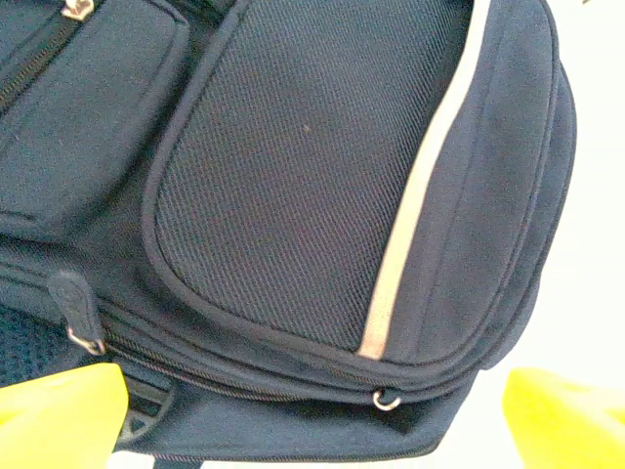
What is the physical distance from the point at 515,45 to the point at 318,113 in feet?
0.407

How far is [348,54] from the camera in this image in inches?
6.86

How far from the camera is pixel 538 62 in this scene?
0.198 m

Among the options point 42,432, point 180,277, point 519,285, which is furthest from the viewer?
point 519,285

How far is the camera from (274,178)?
0.149 metres

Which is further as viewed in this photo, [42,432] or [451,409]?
[451,409]

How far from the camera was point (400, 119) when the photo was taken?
0.175 meters

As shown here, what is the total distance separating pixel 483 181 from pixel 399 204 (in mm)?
51

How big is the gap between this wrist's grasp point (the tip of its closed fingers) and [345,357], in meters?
0.054

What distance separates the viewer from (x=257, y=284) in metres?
0.139

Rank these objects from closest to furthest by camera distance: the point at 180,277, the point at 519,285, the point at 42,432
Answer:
the point at 42,432 → the point at 180,277 → the point at 519,285

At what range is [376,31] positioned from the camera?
18.3cm

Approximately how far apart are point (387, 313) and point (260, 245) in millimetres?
58

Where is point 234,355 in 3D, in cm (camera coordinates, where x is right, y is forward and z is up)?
(-3.0, 14.2, -4.5)

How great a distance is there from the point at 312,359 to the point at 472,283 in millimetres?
83

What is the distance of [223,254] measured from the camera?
0.449ft

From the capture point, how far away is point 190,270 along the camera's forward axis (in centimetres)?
13.1

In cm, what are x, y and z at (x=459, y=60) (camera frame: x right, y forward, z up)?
(7.2, 18.9, 8.7)

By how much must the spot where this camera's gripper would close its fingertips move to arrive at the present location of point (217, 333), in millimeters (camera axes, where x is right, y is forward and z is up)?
(-37, 47, -1)

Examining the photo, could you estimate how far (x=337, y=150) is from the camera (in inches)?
6.33

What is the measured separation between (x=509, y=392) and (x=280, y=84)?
0.135 metres

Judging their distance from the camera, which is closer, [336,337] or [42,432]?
[42,432]

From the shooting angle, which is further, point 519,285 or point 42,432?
point 519,285

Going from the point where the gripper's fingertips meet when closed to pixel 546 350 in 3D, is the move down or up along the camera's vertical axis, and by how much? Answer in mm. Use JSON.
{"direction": "down", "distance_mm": 74}

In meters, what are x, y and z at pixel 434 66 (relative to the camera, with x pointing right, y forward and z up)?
(0.059, 0.186, 0.082)

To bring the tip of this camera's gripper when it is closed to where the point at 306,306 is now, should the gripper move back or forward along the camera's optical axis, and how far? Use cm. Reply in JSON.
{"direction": "forward", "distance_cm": 5.1}

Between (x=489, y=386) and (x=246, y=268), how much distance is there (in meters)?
0.271
